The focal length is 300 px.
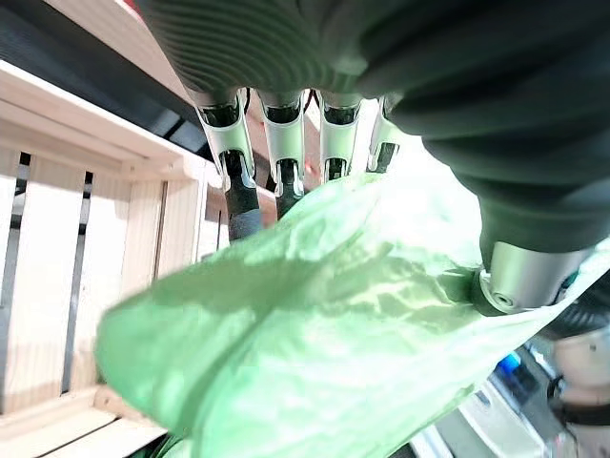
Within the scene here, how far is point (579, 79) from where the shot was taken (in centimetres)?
4.2

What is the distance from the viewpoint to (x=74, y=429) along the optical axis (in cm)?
34.6

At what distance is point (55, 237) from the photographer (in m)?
0.42

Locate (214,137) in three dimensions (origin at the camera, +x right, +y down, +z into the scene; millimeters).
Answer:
(-41, -47, 128)

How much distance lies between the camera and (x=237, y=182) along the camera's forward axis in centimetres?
14.6

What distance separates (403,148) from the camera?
0.14 meters

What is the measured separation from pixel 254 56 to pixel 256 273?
6.2 centimetres

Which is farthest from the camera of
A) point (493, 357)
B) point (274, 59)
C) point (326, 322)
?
point (493, 357)

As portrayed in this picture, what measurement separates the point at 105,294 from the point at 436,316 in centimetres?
54.2

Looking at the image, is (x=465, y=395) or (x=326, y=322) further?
(x=465, y=395)

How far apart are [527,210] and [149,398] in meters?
0.11

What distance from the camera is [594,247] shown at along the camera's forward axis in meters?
0.07

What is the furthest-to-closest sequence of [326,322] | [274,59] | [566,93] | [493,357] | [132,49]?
1. [132,49]
2. [493,357]
3. [326,322]
4. [274,59]
5. [566,93]

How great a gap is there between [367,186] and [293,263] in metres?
0.05

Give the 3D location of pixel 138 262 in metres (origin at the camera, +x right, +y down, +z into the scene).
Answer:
(-0.286, 0.027, 0.496)

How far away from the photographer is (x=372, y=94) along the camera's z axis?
7.3 centimetres

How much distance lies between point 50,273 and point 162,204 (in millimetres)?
178

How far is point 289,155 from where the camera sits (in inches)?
5.77

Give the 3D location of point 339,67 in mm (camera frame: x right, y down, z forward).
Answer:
(7, -40, 67)

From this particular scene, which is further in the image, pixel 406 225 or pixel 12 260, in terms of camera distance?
pixel 12 260

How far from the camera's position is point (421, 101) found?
0.06 meters

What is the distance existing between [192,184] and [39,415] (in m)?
0.35

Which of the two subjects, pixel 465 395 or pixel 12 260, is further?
pixel 12 260
